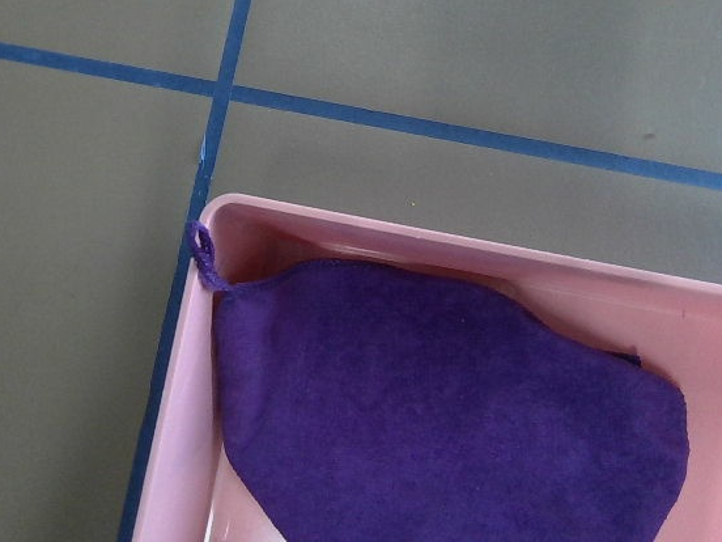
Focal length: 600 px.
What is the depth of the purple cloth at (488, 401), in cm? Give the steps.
Real size ≈ 25.9 cm
Endpoints: (220, 401), (683, 401)
Apparent size = 683 − 220 = 463 px
Depth = focal length × real size / apparent size = 600 × 25.9 / 463 = 33.6 cm
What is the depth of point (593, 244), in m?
0.366
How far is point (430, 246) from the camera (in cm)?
28.2
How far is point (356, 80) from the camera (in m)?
0.376
